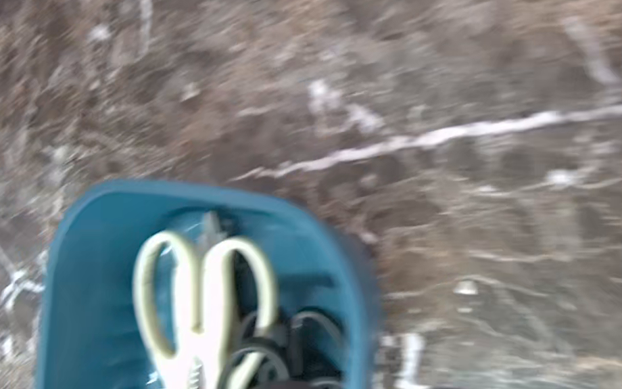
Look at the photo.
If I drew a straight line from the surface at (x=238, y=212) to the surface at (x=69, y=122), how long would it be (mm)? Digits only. 150
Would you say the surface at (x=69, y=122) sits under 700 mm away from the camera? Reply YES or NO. YES.
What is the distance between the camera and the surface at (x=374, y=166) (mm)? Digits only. 229
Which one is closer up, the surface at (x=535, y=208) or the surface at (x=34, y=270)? surface at (x=535, y=208)
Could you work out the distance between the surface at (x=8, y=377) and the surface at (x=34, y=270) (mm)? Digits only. 77
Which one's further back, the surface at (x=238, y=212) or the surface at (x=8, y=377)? surface at (x=8, y=377)
